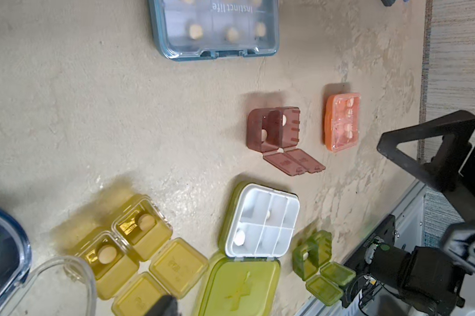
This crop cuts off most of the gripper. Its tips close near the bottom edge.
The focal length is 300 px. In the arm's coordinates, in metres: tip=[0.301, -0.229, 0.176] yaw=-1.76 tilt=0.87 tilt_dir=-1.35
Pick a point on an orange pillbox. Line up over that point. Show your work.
Orange pillbox: at (341, 122)
Spot straight below the gripper: (110, 198)
Error right in the picture: about 0.264 m
Error up in the picture: about 0.029 m
Picture right, in the arm's axes = (cos(yaw), sin(yaw)) = (cos(-1.76), sin(-1.76)) = (-0.188, -0.982)
Picture up, in the arm's axes = (-sin(yaw), cos(yaw)) = (0.982, -0.188)
Move = error right * picture right + error up * picture up = 0.264 * (-0.188, -0.982) + 0.029 * (0.982, -0.188) = (-0.021, -0.265) m
New position = tip + move = (0.301, -0.229) + (-0.021, -0.265) = (0.280, -0.494) m
Distance to move = sqrt((-0.021)^2 + (-0.265)^2) = 0.266 m
Lined up before moving (within 0.02 m)? 0.266 >= 0.02, so no
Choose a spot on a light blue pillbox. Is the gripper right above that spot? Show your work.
Light blue pillbox: at (210, 5)
Spot straight below the gripper: (110, 198)
Error right in the picture: about 0.070 m
Error up in the picture: about 0.123 m
Picture right, in the arm's axes = (cos(yaw), sin(yaw)) = (cos(-1.76), sin(-1.76)) = (-0.188, -0.982)
Picture up, in the arm's axes = (-sin(yaw), cos(yaw)) = (0.982, -0.188)
Move = error right * picture right + error up * picture up = 0.070 * (-0.188, -0.982) + 0.123 * (0.982, -0.188) = (0.108, -0.092) m
New position = tip + move = (0.301, -0.229) + (0.108, -0.092) = (0.409, -0.321) m
Distance to move = sqrt(0.108^2 + (-0.092)^2) = 0.142 m
Lined up (within 0.02 m)? 0.142 >= 0.02, so no
